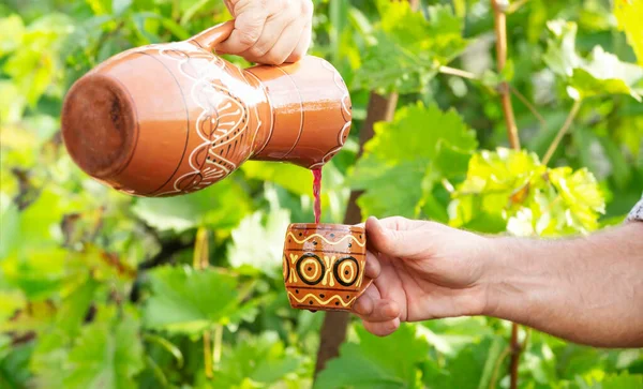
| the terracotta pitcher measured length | 0.21 m. |
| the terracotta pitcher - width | 0.11 m. |
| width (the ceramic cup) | 0.07 m. |
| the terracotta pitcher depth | 1.01 m. |
